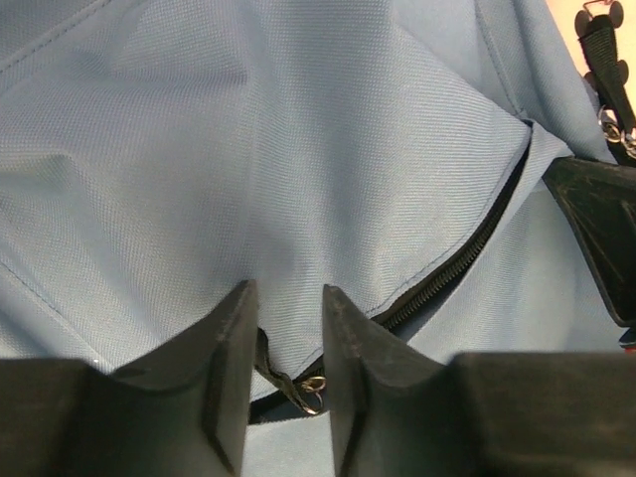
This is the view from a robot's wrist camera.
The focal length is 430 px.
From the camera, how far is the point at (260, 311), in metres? About 0.159m
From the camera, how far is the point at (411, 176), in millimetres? About 160mm
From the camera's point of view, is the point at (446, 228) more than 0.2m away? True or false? False
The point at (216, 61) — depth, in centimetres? About 13.4cm
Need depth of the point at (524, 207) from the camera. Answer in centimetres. About 22.1cm
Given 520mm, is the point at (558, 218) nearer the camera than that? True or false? True
